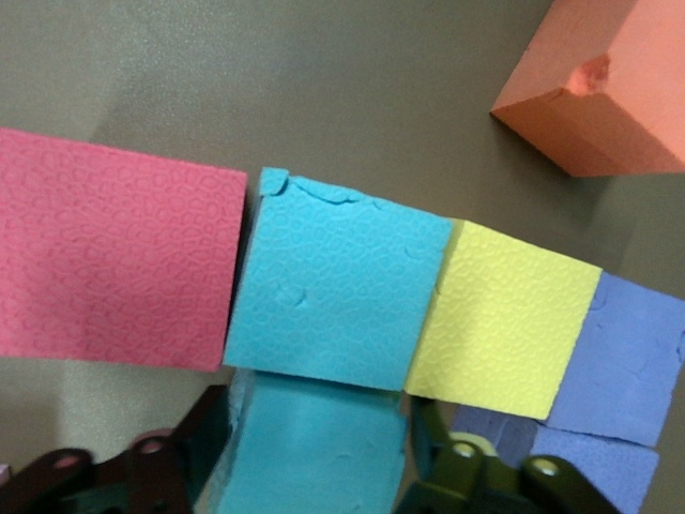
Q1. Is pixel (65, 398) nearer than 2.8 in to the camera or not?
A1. No.

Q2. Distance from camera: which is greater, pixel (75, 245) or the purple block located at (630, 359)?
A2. purple block located at (630, 359)

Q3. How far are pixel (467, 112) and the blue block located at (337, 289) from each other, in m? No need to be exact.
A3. 0.12

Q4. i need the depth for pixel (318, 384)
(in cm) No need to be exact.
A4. 13

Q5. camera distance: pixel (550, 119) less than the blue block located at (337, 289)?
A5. No.

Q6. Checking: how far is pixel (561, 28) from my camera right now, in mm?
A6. 171

